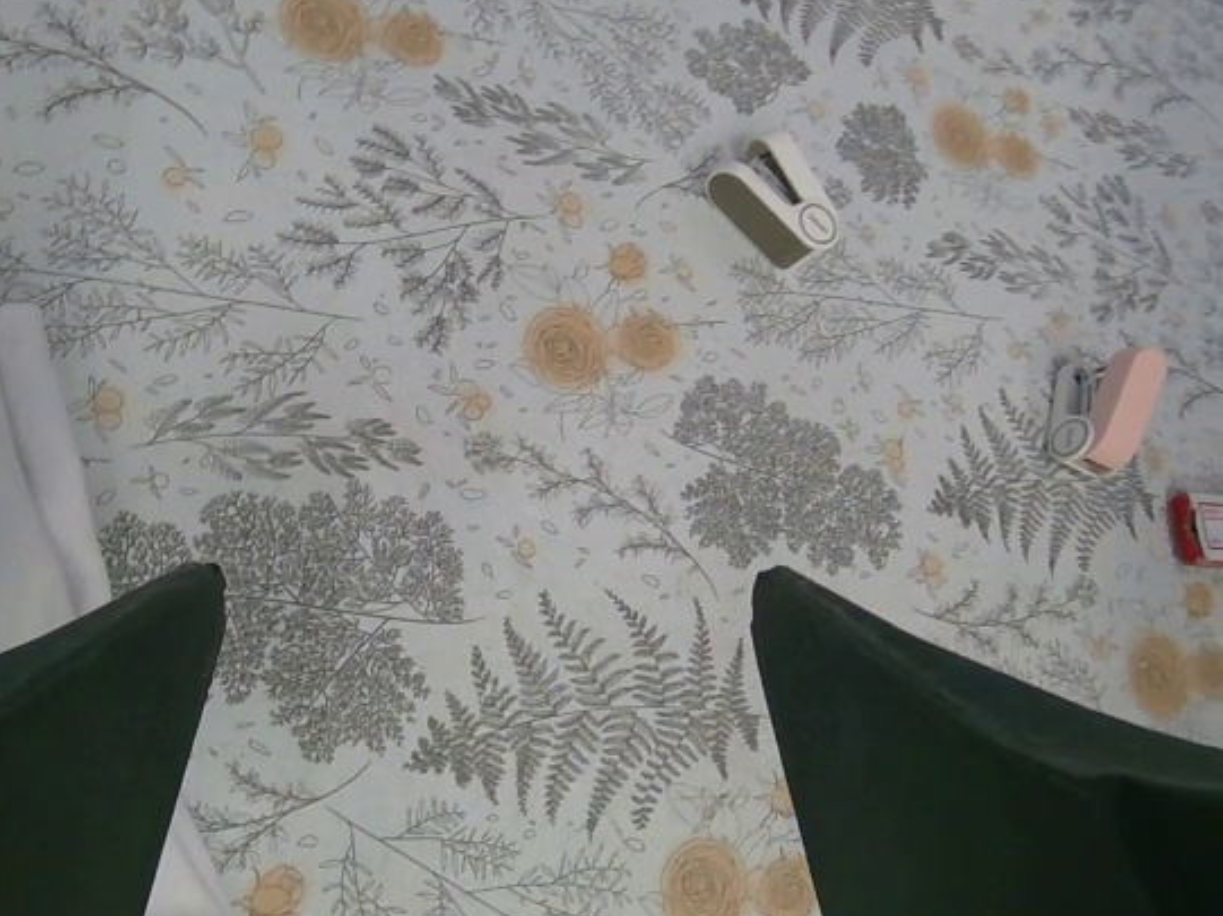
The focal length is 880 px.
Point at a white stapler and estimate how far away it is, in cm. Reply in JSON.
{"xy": [767, 195], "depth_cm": 41.2}
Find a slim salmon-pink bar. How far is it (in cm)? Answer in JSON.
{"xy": [1135, 376], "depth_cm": 44.2}
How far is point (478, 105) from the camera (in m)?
0.407
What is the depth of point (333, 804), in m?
0.328
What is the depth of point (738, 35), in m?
0.463
